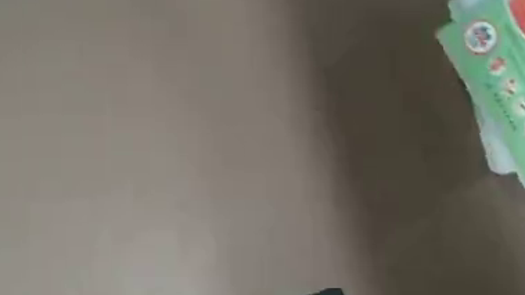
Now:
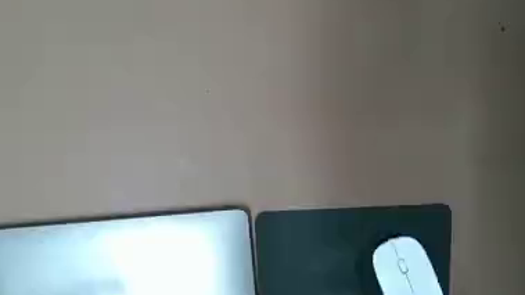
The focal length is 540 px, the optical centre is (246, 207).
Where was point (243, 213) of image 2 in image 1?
out of view
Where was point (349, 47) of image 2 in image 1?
[190, 174]
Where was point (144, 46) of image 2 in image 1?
[5, 230]
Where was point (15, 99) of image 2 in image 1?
out of view
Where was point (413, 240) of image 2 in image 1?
out of view
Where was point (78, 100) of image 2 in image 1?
out of view
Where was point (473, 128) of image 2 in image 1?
[334, 210]
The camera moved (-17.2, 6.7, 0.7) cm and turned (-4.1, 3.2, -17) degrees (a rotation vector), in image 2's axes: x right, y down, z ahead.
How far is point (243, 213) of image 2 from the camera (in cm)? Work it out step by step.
Same point in image 1: out of view, so can't triangulate
Depth by eye ≈ 56.2 cm
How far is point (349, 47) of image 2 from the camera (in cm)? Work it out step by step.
Same point in image 1: (190, 174)
Lens distortion: small
Corrected for the turn = (190, 174) rotated by (4.1, -3.2, 17) degrees = (177, 115)
Parallax in x = 177 − 349 = -172 px
Pixels from centre = 177 − 246 = -69 px
Depth = (focal length × move right − pixels from centre × move ahead) / parallax = (540 × (-17.2) − (-69) × 0.7) / (-172) = (-9288 − (-48.3)) / (-172) = -9239.7 / (-172) = 53.7 cm
